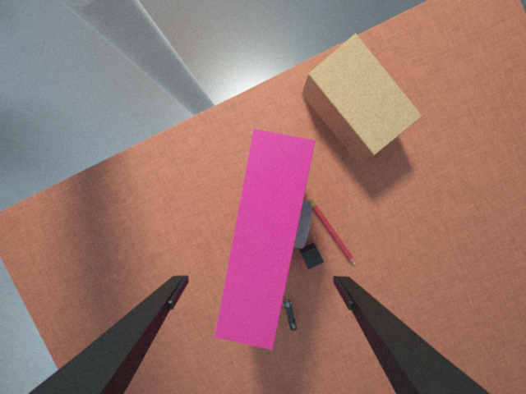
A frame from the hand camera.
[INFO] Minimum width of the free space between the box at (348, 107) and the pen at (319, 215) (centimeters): 8.3 cm
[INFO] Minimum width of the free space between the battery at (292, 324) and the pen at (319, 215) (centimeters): 10.4 cm
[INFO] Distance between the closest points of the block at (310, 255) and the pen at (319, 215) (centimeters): 2.6 cm
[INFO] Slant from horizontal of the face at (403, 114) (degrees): 0 deg
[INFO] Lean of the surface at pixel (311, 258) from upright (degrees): 90 deg
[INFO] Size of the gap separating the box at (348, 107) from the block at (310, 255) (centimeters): 13.3 cm
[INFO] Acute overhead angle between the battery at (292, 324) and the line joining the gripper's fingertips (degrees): 76 deg
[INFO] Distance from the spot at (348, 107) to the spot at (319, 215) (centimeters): 14.6 cm
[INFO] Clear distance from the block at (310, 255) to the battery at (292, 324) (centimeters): 5.9 cm
